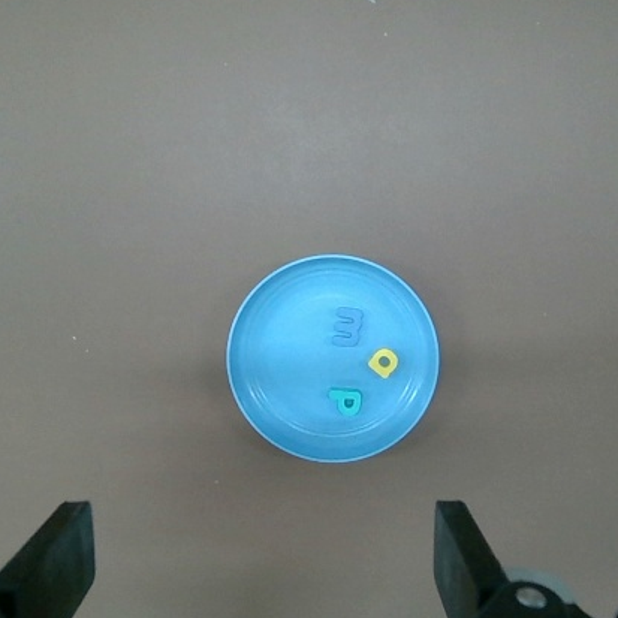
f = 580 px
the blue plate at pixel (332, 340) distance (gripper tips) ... 16 inches.
